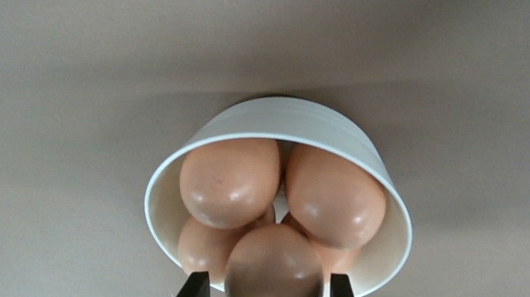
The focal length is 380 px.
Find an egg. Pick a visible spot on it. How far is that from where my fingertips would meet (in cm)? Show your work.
Where the fingertips would meet: at (271, 293), depth ≈ 16.4 cm
Egg: at (274, 283), depth ≈ 14.2 cm
Forward = object depth − fingertip depth = 14.2 − 16.4 = -2.2 cm
Right of the fingertips ≈ 0.2 cm
Down from the fingertips ≈ -1.2 cm
Distance = √(forward² + right² + down²) = √((-2.2)² + 0.2² + (-1.2)²) = 2.5 cm
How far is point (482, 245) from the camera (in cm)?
22.7
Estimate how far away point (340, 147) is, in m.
0.138
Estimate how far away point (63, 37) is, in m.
0.166
